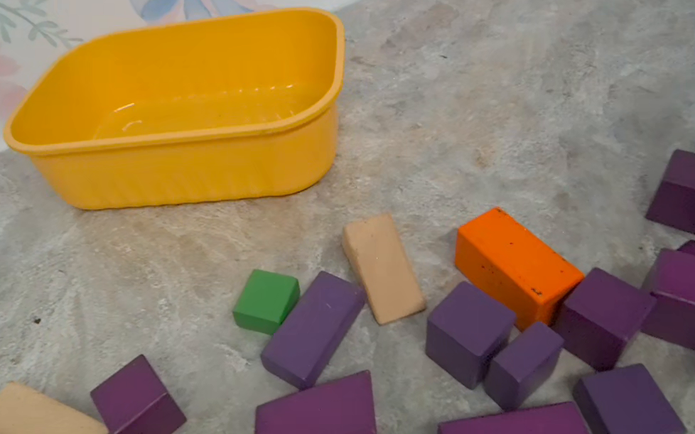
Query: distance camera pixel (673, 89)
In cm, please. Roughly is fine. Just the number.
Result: 38
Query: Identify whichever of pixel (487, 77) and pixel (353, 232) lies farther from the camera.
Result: pixel (487, 77)
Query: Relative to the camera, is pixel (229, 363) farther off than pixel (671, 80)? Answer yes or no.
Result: No.
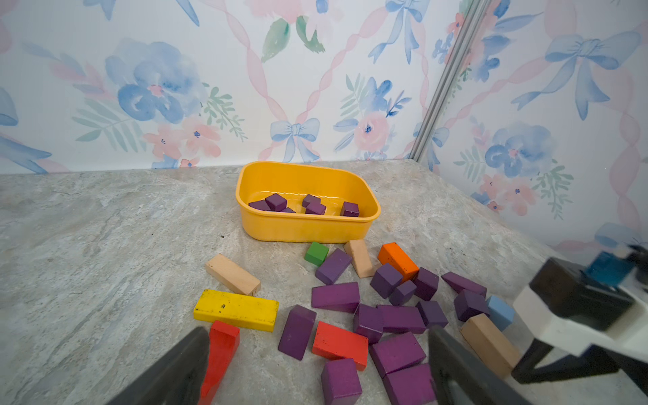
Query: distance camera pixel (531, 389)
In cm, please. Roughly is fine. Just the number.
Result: 27
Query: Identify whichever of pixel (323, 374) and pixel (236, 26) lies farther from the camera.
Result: pixel (236, 26)
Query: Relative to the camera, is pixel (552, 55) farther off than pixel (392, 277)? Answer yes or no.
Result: Yes.
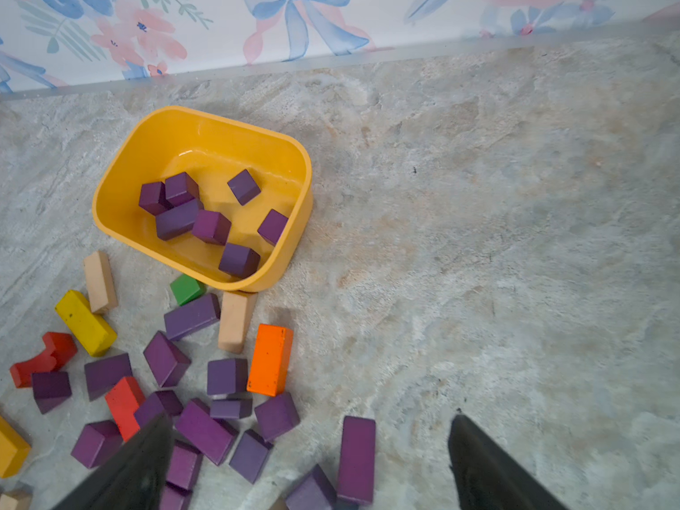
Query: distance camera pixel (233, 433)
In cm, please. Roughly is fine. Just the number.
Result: 28
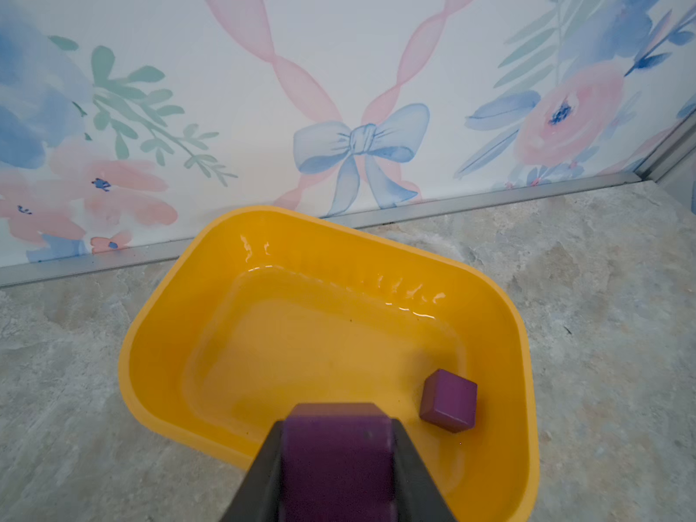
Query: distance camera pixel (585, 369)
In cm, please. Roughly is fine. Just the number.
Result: 27
